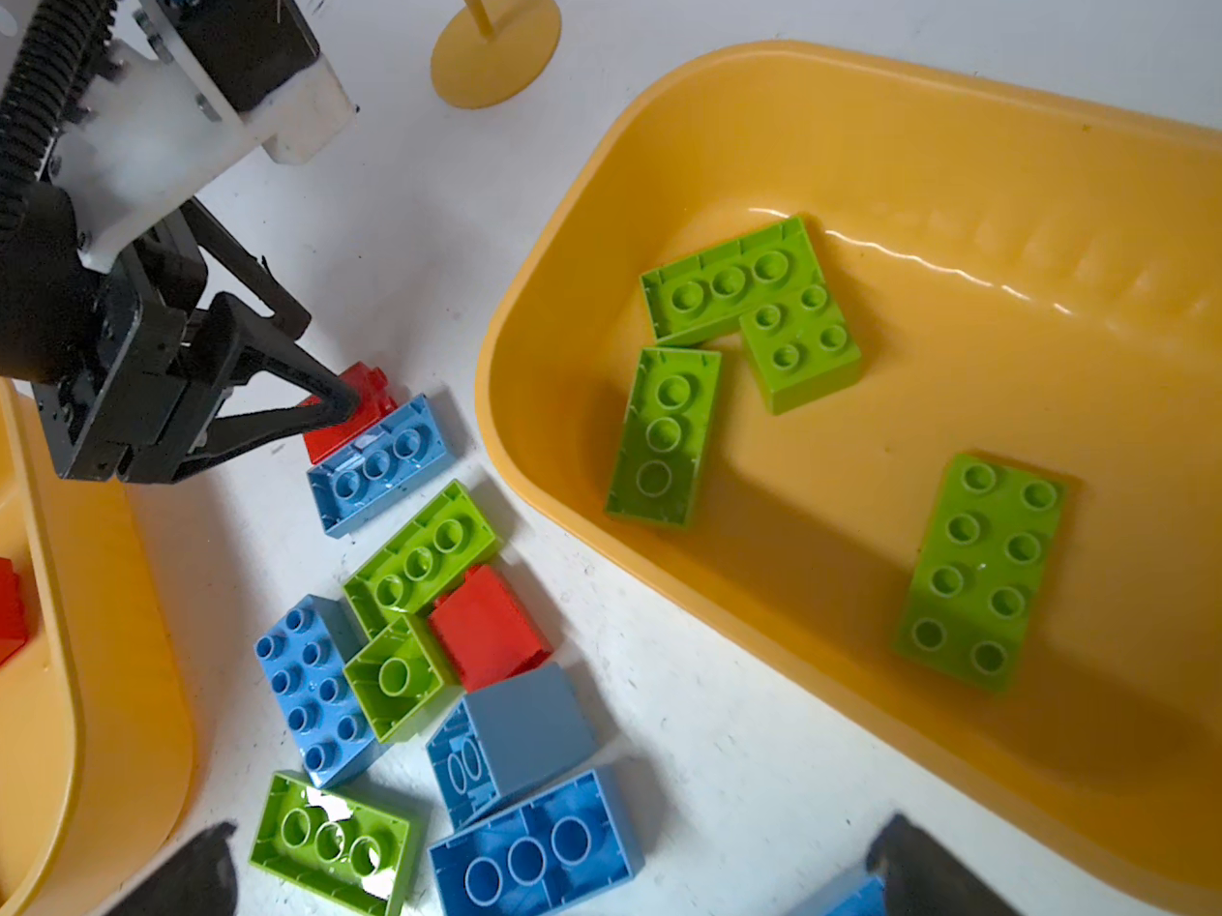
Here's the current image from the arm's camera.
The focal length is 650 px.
### The green lego @ 993,528 stays put; if you carried the blue brick @ 400,452 there, would you move it right or left across the image?
right

### Is the blue brick @ 400,452 too wide to fit in the gripper, which opens to 5 centimeters? Answer yes or no.
no

